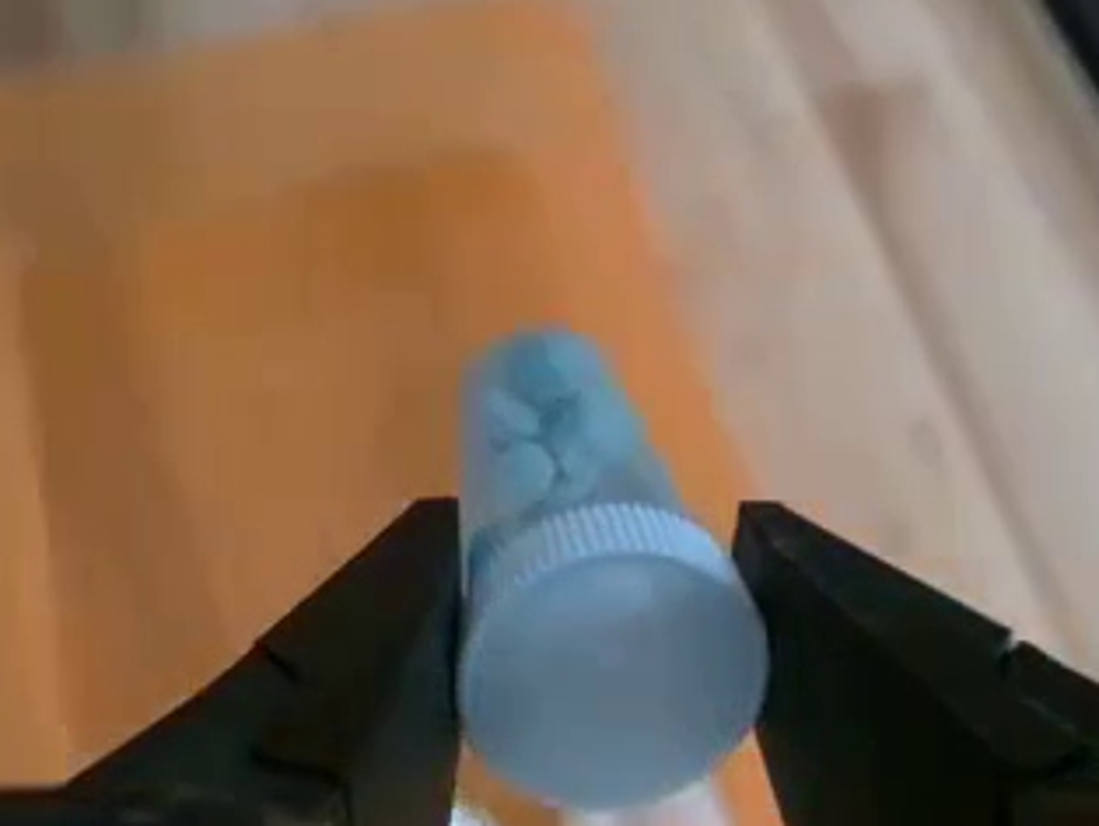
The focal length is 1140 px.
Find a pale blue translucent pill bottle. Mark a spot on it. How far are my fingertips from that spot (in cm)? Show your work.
Where the fingertips would meet: pixel (610, 544), depth ≈ 10.9 cm
Pale blue translucent pill bottle: pixel (572, 558), depth ≈ 8.9 cm
Forward = object depth - fingertip depth = 8.9 - 10.9 = -2.0 cm
Right of the fingertips ≈ -0.5 cm
Down from the fingertips ≈ -0.2 cm
Distance = √(forward² + right² + down²) = √((-2.0)² + (-0.5)² + (-0.2)²) = 2.1 cm
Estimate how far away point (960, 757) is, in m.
0.063
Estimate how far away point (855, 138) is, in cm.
37.6
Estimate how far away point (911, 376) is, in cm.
34.2
